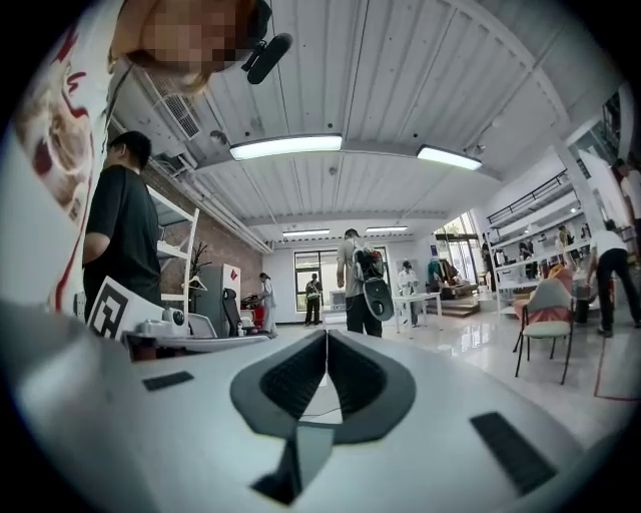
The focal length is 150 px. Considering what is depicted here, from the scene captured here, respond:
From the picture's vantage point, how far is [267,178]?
234.2 cm

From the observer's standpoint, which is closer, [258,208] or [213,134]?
[213,134]

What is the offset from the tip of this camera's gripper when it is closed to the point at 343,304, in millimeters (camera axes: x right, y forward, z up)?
(252, 1895, -617)

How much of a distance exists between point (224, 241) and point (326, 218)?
245.5 centimetres

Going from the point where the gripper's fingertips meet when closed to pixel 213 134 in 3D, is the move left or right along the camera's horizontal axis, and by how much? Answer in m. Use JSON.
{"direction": "left", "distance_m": 1.109}

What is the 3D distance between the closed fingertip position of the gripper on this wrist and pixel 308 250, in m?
5.045

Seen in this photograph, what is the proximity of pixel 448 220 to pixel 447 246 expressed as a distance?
136.3 centimetres

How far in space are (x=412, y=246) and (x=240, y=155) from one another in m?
5.713

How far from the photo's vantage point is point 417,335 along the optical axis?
8.194ft

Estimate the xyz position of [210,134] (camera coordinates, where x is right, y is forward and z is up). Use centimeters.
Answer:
(-114.3, 104.4, 120.6)

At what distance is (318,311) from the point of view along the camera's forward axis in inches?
182.23

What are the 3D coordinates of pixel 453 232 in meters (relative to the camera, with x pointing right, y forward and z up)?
(4.716, 4.545, 0.824)

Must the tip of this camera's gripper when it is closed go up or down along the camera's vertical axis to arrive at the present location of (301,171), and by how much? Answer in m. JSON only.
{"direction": "up", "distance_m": 1.430}

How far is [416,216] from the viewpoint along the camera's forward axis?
373.5cm

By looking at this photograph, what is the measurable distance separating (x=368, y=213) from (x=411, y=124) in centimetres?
236.0

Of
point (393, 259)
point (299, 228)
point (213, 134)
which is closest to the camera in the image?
point (213, 134)

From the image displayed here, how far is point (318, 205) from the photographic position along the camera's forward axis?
130.87 inches

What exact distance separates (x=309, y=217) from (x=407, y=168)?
7.716ft

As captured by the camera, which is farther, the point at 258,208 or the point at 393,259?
the point at 393,259

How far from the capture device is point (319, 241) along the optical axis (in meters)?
5.150

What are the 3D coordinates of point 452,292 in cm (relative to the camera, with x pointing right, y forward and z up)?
(422.4, 406.9, -122.5)

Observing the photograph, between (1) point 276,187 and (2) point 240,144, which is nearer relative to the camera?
(2) point 240,144

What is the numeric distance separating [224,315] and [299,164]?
2570 millimetres

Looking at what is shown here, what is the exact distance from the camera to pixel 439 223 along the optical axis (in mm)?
4109

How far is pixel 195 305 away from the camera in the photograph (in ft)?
6.185

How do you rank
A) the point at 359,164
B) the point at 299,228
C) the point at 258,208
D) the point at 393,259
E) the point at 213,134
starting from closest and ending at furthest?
the point at 213,134 → the point at 359,164 → the point at 258,208 → the point at 299,228 → the point at 393,259

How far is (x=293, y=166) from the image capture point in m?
2.156
